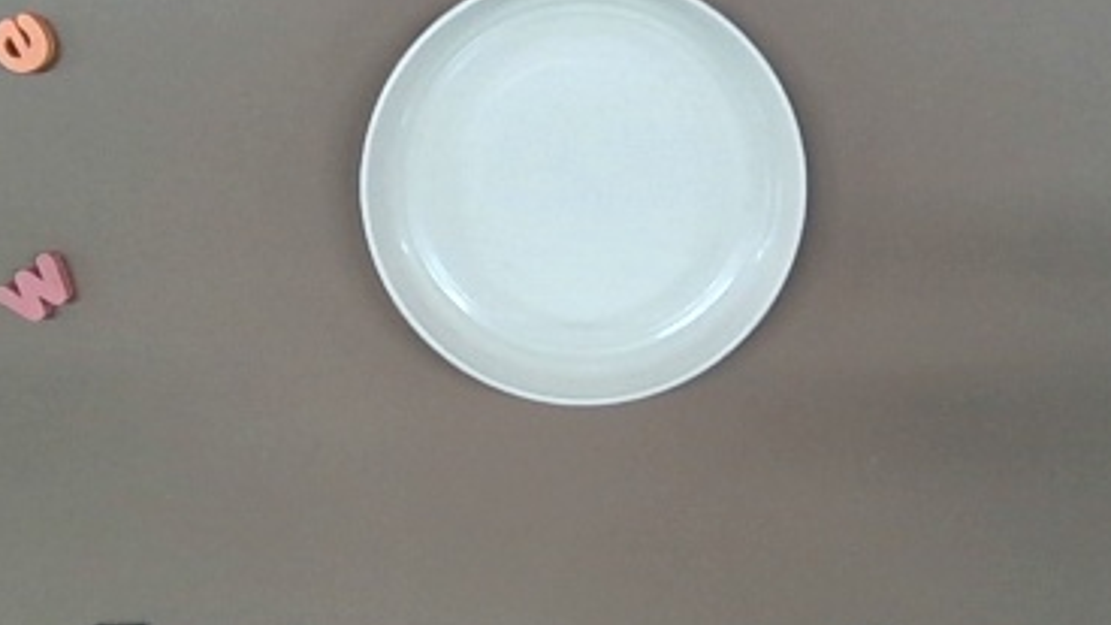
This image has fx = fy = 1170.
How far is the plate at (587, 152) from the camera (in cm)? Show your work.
True size ≈ 19.8 cm
Opposite edges: (360, 185), (804, 185)
Size in pixels = 804 - 360 = 444 px
Depth = focal length × true size / size in pixels = 1170 × 19.8 / 444 = 52.2 cm
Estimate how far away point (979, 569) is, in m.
0.584
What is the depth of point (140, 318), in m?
0.561
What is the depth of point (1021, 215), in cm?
54.4
